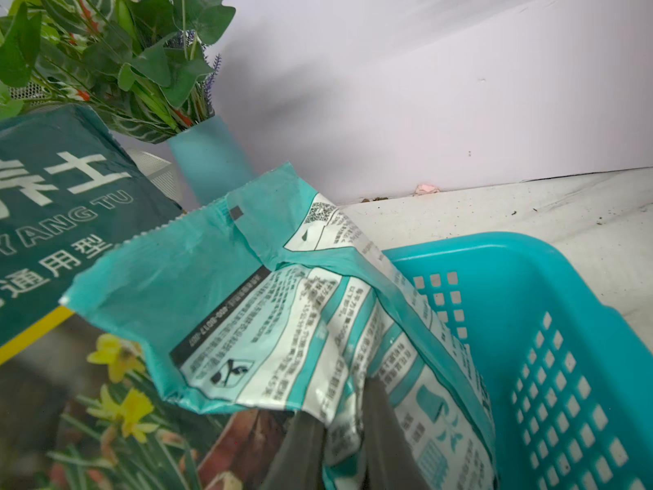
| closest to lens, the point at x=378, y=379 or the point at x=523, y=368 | The point at x=378, y=379 |
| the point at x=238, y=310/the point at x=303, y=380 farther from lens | The point at x=238, y=310 |
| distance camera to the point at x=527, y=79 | 304 millimeters |
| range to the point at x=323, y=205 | 139 millimeters |
